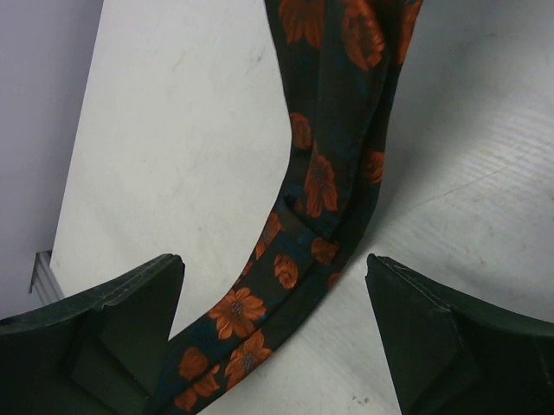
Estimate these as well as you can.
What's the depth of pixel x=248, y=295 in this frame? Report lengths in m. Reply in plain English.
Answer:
0.241 m from the camera.
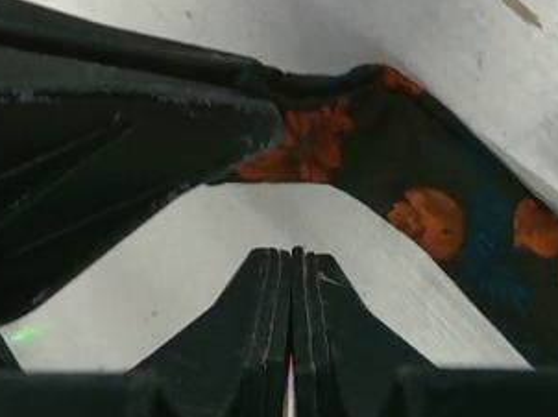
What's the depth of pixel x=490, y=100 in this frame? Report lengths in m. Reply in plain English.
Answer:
0.187 m from the camera.
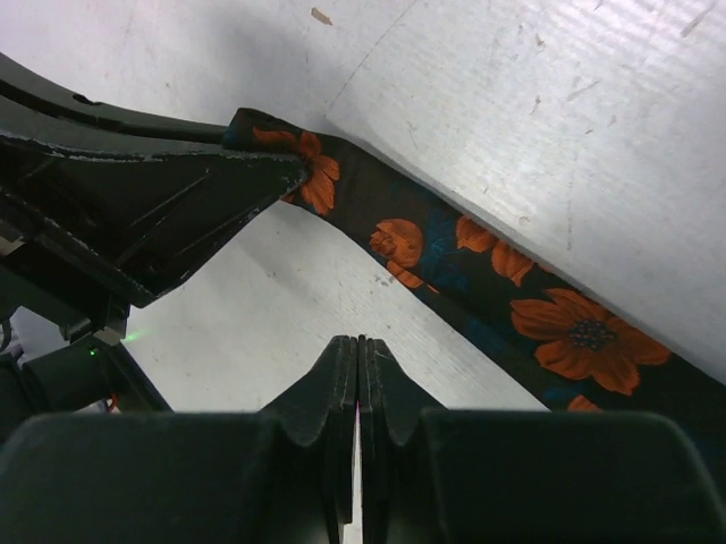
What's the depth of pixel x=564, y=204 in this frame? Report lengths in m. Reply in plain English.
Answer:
0.144 m from the camera.
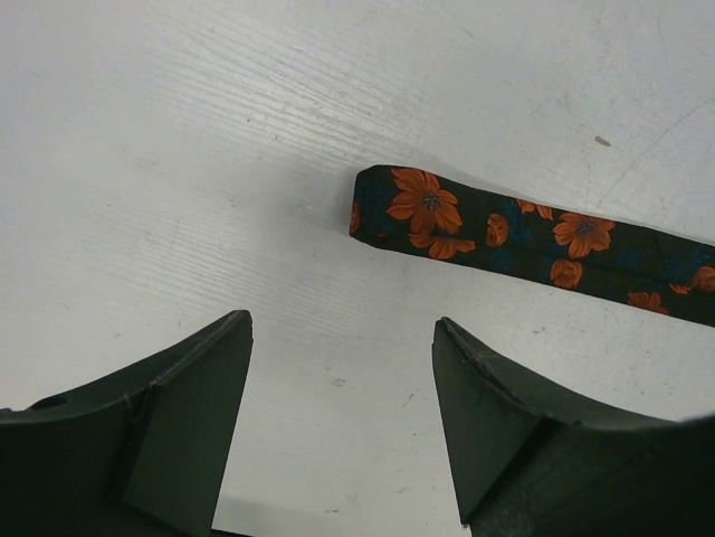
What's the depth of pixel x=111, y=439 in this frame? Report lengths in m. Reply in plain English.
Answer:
0.066 m from the camera.
